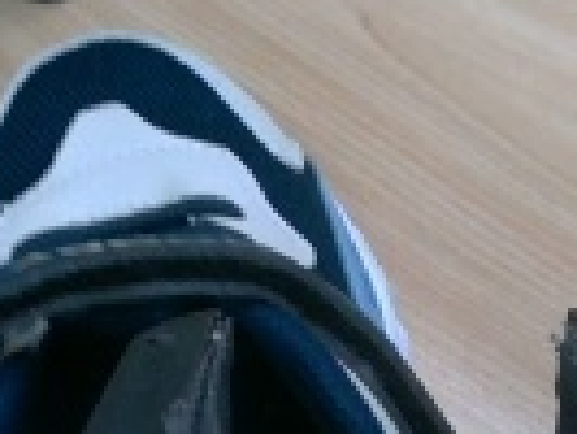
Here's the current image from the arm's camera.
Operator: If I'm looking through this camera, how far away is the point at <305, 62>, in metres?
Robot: approx. 0.272 metres
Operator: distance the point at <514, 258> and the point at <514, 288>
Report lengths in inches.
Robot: approx. 0.3 inches
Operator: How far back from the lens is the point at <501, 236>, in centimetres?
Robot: approx. 23.5 centimetres
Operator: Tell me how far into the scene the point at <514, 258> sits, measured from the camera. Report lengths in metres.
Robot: approx. 0.231 metres
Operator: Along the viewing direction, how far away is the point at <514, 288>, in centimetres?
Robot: approx. 22.6 centimetres
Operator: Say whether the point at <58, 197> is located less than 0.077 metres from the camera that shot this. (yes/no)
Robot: no
